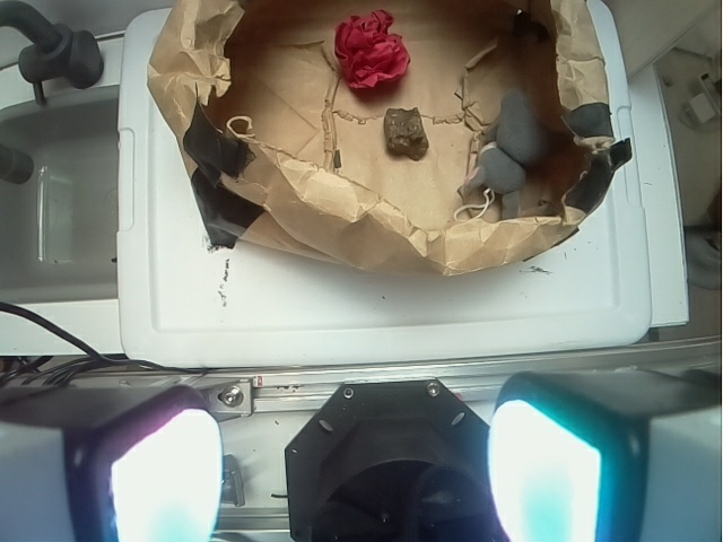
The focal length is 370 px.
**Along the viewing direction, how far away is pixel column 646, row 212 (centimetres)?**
30.0 cm

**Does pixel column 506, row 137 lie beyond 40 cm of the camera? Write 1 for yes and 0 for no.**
0

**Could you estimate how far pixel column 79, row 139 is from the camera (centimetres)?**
34.1 cm

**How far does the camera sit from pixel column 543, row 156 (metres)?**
0.262 m

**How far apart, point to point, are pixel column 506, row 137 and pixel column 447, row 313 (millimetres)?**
141 mm

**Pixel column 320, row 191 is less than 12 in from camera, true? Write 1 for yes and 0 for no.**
1

